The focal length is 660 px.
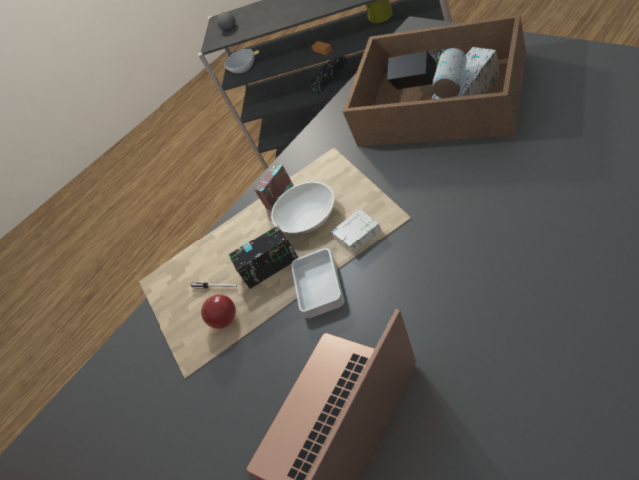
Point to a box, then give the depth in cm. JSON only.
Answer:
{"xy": [263, 256], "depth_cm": 147.8}

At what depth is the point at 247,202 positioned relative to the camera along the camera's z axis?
172.8 centimetres

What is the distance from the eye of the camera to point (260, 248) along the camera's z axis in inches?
58.53

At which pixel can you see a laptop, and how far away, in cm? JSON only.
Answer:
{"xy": [321, 411], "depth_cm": 124.4}

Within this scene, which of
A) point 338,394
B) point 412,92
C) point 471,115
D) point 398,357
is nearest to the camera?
point 398,357

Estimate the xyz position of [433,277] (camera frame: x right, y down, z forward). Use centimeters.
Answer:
(23.6, 7.9, 136.3)

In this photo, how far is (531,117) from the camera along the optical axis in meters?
1.556

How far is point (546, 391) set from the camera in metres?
1.127

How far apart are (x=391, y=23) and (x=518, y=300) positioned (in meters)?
1.445

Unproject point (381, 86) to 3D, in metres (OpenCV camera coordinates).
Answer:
(0.172, -0.428, 1.835)

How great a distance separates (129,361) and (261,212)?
484 mm

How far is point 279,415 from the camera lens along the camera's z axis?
4.170 ft

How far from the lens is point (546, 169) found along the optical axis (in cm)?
143.9

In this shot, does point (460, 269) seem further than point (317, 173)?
No

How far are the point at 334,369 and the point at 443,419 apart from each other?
23.9 cm

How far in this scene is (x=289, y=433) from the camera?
48.76 inches

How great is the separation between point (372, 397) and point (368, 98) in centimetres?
92.2

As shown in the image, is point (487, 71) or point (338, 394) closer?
point (338, 394)

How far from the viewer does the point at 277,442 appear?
48.64 inches
